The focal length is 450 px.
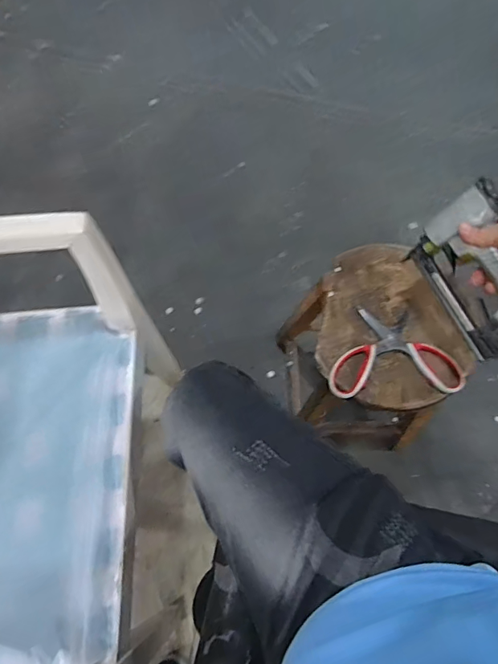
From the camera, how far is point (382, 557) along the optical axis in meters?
0.43

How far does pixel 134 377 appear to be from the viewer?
2.186 ft

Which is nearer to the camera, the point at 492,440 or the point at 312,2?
the point at 492,440

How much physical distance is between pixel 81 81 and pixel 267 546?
152.1cm

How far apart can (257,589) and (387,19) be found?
1.53 meters

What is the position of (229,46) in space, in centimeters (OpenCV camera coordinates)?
(-6.6, -98.3, 162.4)

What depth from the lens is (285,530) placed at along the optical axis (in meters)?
0.47

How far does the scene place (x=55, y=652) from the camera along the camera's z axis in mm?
528

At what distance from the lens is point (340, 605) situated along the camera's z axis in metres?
0.40

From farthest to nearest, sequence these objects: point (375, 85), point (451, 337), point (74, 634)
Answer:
point (375, 85) > point (451, 337) > point (74, 634)

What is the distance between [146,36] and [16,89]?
19.19 inches

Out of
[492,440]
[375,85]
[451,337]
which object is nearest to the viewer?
[451,337]

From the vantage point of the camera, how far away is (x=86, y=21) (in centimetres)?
157.7

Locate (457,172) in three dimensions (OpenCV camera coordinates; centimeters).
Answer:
(64.9, -49.2, 140.8)

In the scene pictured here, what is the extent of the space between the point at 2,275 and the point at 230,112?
809 mm

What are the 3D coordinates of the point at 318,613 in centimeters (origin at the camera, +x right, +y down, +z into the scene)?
(6.7, 27.2, 41.1)

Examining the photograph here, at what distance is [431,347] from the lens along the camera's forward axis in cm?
64.7

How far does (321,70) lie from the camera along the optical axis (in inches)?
59.31

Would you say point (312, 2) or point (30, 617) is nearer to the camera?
point (30, 617)

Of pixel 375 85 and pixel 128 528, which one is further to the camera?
pixel 375 85

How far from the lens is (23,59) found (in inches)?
59.14

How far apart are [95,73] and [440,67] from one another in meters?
1.06

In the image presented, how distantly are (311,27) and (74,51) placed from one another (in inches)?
30.71
